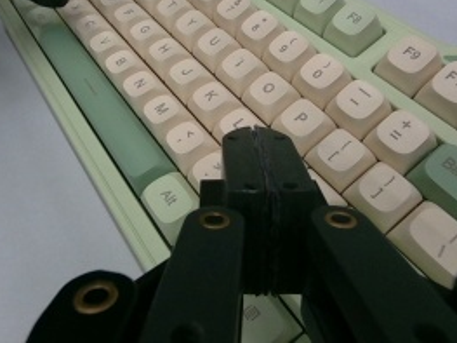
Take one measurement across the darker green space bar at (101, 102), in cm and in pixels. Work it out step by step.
Actual size: about 1.6 cm
Opposite edges: (86, 114), (117, 92)
Size in the image = sqrt((117 - 86)^2 + (114 - 92)^2) = 38 px
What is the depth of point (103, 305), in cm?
5.5
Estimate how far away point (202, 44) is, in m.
0.168
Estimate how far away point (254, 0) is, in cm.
18.1
